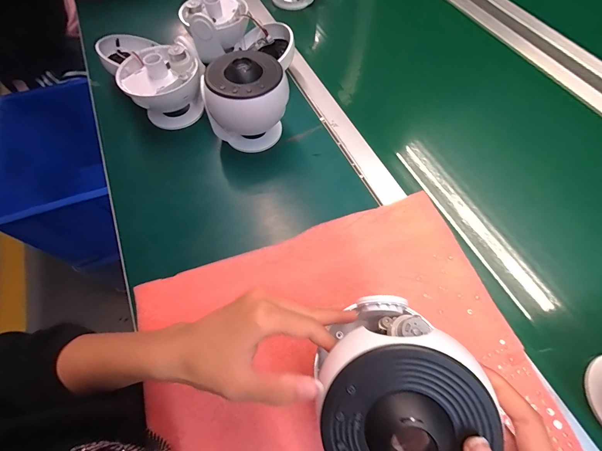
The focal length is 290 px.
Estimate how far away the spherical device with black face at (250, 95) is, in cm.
43.5
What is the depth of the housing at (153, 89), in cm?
47.0
